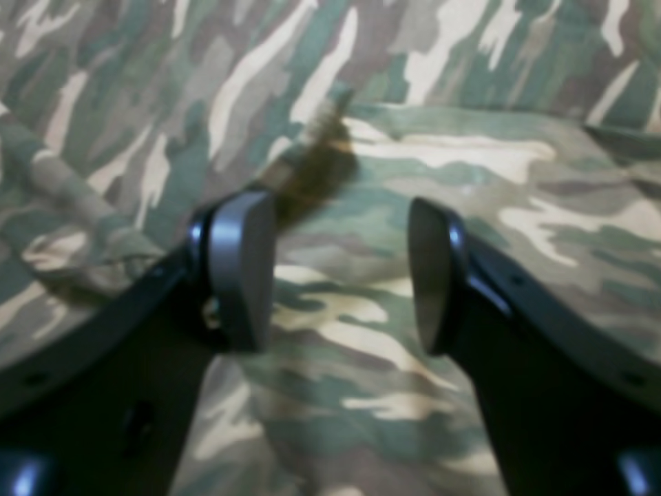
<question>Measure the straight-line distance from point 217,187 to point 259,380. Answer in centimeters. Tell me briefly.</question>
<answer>The segment joining point 217,187 and point 259,380 has a length of 8.7 centimeters.</answer>
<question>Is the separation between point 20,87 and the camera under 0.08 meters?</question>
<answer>No</answer>
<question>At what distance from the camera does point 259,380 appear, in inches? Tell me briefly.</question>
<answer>The estimated depth of point 259,380 from the camera is 6.3 inches.</answer>
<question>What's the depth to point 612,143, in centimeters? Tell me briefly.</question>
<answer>Point 612,143 lies at roughly 15.3 centimeters from the camera.</answer>
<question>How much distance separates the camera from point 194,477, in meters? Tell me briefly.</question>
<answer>Seen from the camera, point 194,477 lies at a depth of 0.149 meters.</answer>
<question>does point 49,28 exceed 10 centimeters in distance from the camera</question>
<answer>Yes</answer>
